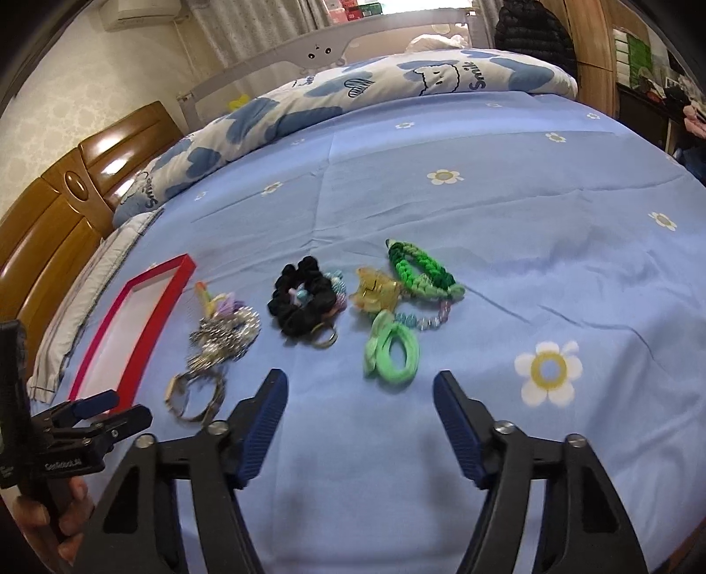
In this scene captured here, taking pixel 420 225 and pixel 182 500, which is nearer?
pixel 182 500

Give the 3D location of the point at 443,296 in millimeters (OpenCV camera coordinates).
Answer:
(63, -5, 197)

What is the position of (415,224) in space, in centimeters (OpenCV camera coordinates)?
(6.1, -8.5, 28.1)

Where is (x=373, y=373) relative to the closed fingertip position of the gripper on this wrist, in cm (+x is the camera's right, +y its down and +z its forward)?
(0.9, 1.2, 5.3)

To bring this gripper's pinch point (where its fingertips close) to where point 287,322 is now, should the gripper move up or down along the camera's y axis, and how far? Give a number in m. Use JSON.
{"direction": "up", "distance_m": 0.021}

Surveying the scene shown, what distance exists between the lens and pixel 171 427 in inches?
7.47

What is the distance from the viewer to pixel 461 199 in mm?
292

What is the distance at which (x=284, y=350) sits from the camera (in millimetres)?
219

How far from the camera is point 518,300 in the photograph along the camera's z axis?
0.183 m

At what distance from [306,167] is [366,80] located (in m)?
0.487

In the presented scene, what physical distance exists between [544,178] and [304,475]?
425mm

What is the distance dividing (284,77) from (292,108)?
2.877 ft

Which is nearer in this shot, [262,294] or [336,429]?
[336,429]

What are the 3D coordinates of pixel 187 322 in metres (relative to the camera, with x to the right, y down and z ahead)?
(-0.214, 0.024, 0.291)

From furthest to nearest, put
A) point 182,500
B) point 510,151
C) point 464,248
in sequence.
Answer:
point 510,151
point 464,248
point 182,500

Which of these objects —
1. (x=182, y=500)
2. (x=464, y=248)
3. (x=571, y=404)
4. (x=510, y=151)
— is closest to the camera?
(x=571, y=404)

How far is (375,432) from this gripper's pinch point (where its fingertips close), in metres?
0.049

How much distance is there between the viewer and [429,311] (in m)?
0.205

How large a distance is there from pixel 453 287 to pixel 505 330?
2.06 inches

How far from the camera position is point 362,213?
32.6cm

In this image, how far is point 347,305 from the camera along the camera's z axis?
9.18 inches

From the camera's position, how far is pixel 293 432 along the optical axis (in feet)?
0.542

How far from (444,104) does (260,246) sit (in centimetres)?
69.4

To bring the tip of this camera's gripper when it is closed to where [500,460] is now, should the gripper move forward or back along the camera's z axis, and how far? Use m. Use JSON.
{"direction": "back", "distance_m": 0.067}

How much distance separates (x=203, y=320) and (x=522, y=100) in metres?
0.976

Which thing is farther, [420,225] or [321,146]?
[321,146]

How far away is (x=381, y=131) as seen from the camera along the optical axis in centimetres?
54.0
